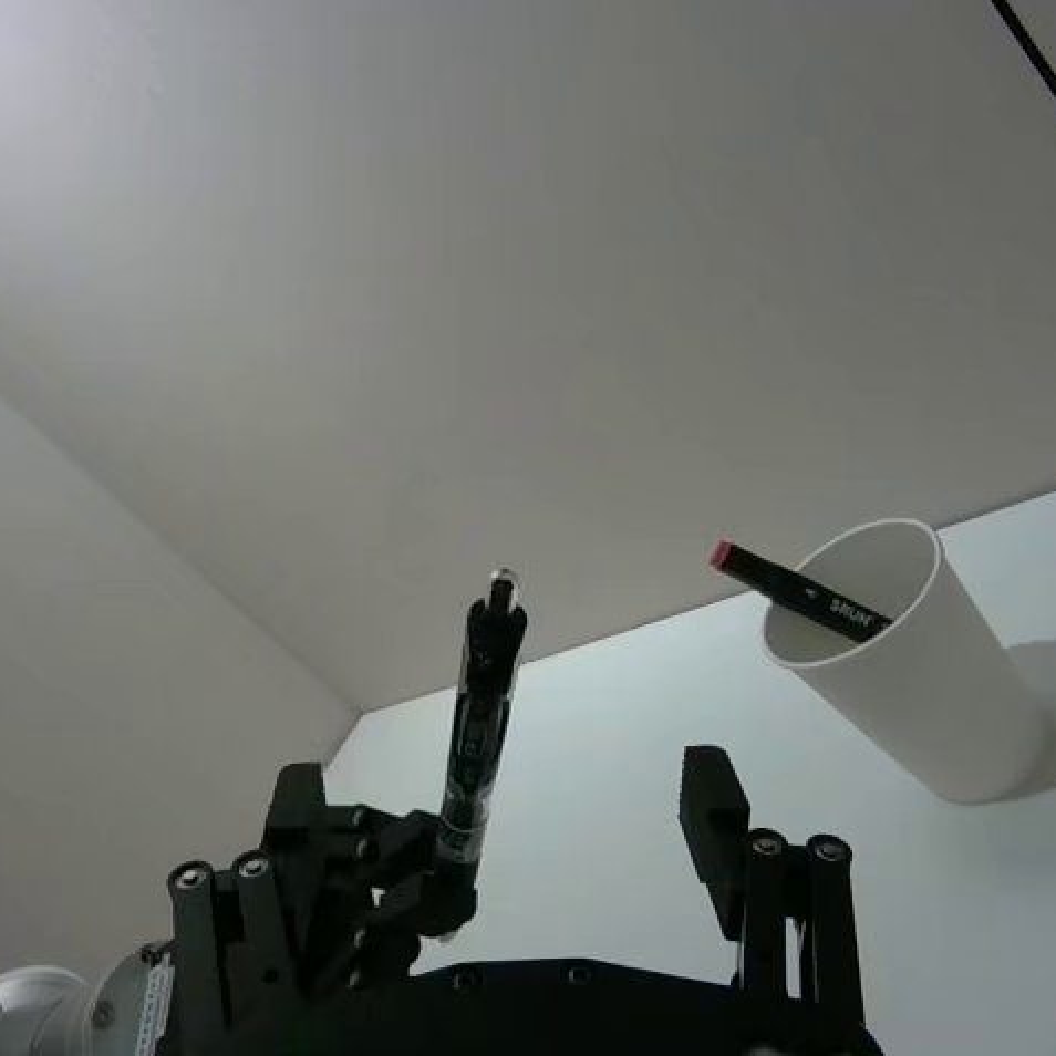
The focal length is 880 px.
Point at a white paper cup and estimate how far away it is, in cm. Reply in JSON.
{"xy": [933, 689], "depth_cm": 36.0}
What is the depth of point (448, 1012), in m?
0.112
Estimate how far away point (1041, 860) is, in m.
0.358
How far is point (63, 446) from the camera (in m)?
1.006
